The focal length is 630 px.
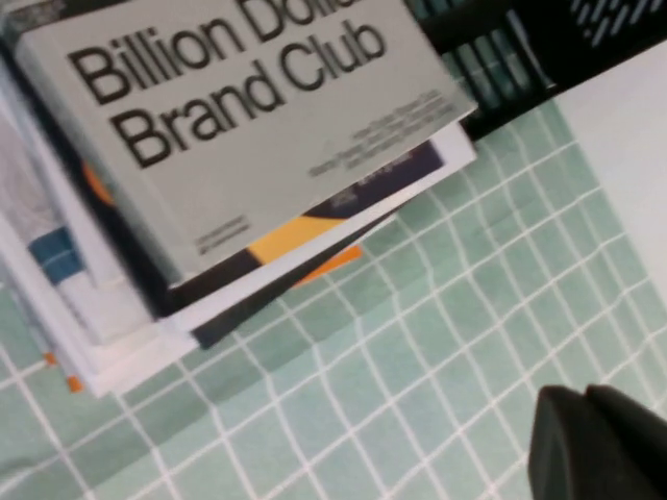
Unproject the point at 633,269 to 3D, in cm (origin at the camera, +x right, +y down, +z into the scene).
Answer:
(29.1, 1.2, 60.0)

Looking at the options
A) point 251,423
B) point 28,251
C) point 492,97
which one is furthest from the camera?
point 492,97

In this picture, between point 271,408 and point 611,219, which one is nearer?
point 271,408

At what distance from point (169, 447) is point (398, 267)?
20.3 centimetres

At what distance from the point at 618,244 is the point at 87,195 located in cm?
50.6

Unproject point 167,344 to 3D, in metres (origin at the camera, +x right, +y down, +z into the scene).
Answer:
(-0.072, 0.040, 0.289)

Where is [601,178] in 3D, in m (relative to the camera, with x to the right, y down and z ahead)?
(0.261, -0.074, 0.598)

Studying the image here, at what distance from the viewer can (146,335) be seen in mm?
275

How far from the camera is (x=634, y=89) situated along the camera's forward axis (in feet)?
1.751

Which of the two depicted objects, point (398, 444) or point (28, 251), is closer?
point (28, 251)

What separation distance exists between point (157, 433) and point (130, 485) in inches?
1.26

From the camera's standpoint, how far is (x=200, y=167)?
256 millimetres

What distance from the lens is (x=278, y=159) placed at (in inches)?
10.77

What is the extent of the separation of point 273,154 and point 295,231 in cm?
3.5

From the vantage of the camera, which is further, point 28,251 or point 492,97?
point 492,97

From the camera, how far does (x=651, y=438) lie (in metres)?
0.092

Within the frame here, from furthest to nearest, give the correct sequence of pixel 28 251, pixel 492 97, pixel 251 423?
pixel 492 97
pixel 251 423
pixel 28 251

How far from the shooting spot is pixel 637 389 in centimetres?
57.4

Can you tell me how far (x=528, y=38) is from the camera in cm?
56.9

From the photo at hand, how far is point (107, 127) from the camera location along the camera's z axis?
244mm

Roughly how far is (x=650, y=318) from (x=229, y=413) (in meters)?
0.421

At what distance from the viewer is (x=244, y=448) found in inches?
15.58

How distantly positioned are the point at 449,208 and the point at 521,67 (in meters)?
0.168
